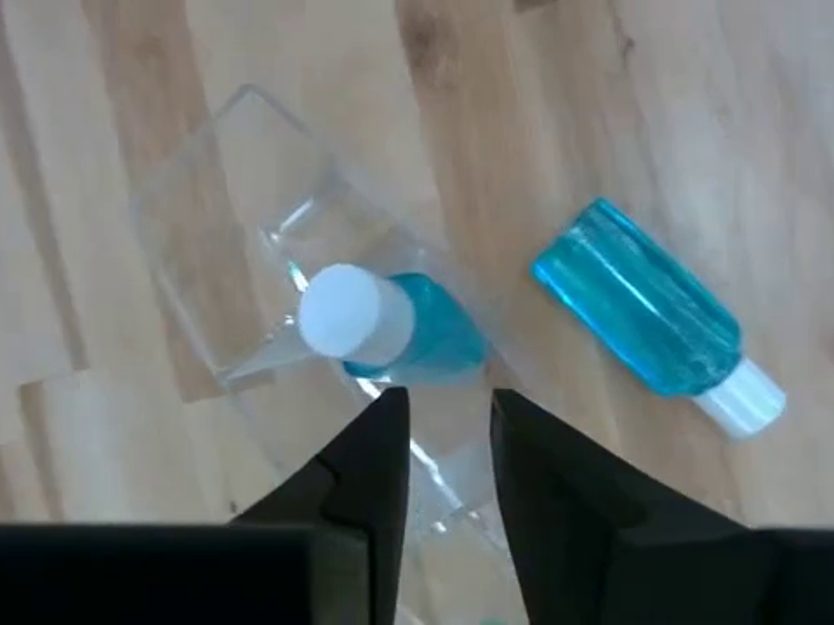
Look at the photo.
**To pick up the white cap at (x=355, y=306), how wide is it across? I need it in meters. Digits only.**
0.028

**Let me know the depth of the white cap at (x=355, y=306). I need it in meters. Digits only.**
0.129

